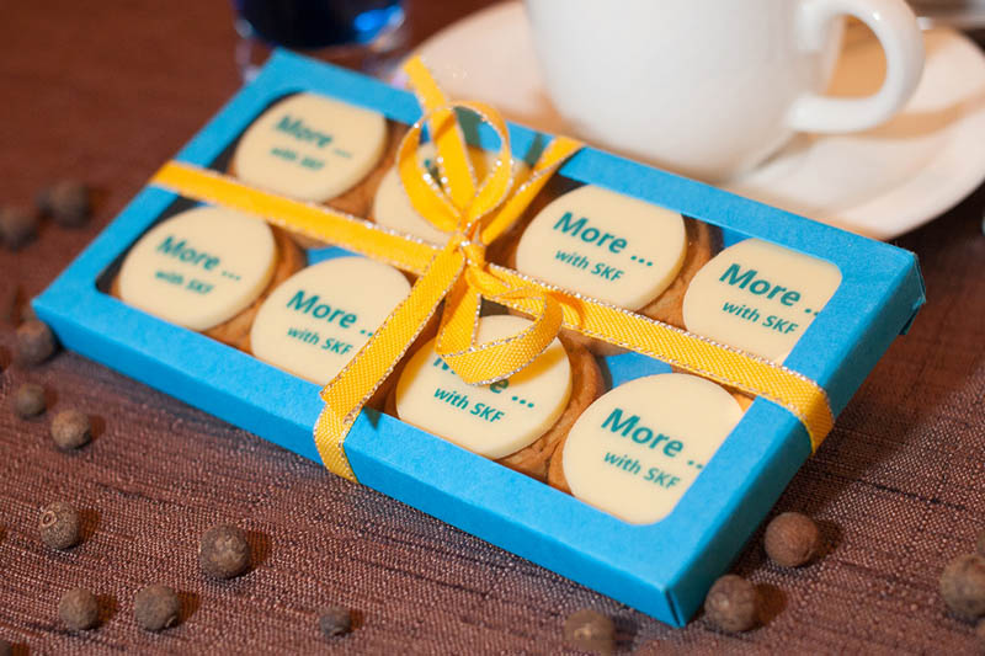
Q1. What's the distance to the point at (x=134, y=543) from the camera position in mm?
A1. 330

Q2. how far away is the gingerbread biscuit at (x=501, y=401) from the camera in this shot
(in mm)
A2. 318

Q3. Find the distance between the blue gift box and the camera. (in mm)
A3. 307

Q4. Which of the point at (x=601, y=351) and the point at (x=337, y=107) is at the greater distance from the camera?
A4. point at (x=337, y=107)

